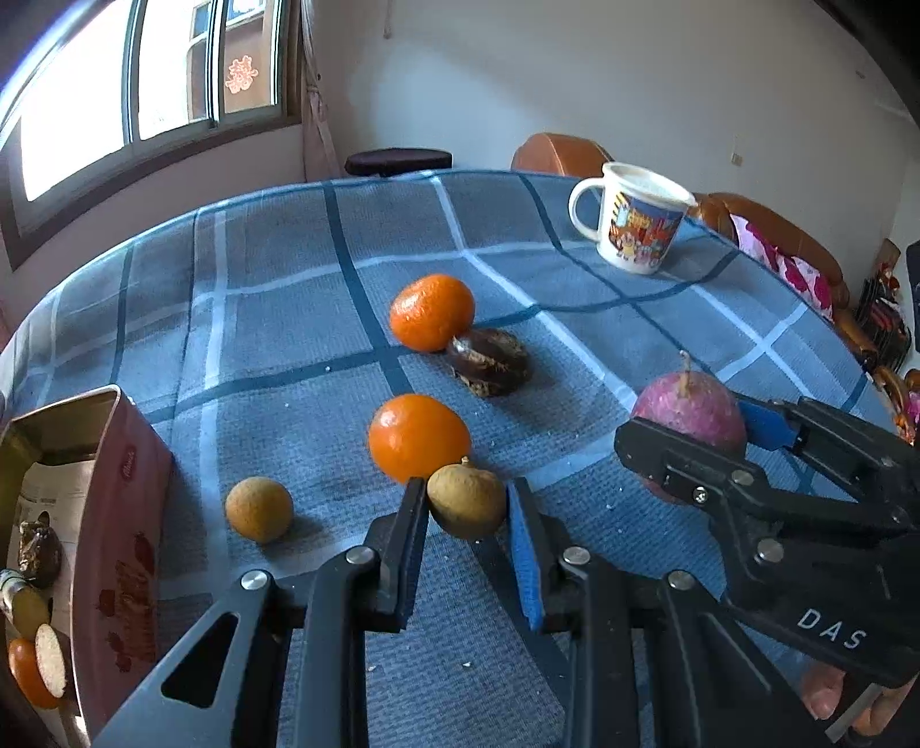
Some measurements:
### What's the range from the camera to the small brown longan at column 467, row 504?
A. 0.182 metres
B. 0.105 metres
B

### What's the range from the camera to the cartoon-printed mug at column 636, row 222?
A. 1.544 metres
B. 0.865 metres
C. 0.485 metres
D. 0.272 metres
D

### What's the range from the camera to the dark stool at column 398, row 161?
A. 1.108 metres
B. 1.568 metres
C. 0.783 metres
B

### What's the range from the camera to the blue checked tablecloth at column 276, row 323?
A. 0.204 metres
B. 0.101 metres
A

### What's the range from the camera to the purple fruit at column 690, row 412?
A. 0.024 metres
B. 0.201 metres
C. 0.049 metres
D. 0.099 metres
D

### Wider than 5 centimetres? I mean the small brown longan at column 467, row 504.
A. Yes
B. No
B

